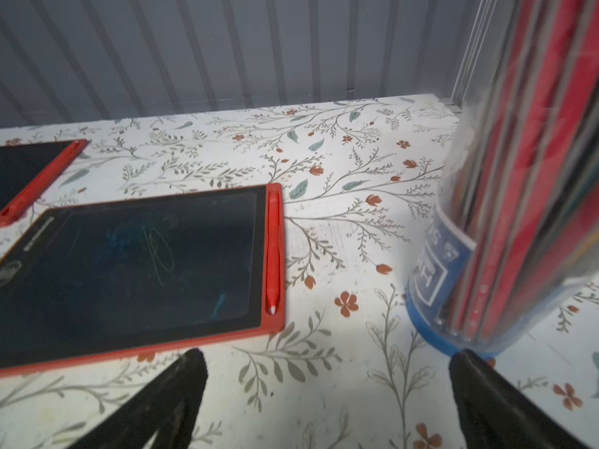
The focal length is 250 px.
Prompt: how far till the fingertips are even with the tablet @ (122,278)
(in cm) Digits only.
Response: 8.5

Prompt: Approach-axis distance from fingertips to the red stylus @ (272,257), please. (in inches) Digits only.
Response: 4.0

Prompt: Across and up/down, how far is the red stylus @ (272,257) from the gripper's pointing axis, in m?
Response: 0.048 left and 0.024 down

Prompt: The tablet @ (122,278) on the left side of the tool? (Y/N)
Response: Y

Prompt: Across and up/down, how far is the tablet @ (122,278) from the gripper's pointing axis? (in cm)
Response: 15.6 left and 3.1 down

